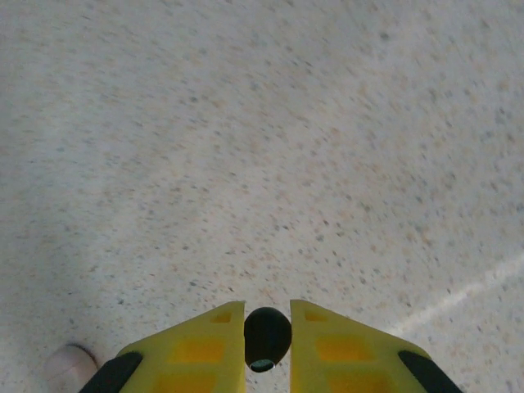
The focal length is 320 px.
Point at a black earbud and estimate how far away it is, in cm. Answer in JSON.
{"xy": [268, 334], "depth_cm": 7.6}
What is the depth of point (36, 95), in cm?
24.0
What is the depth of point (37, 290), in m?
0.284
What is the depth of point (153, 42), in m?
0.199
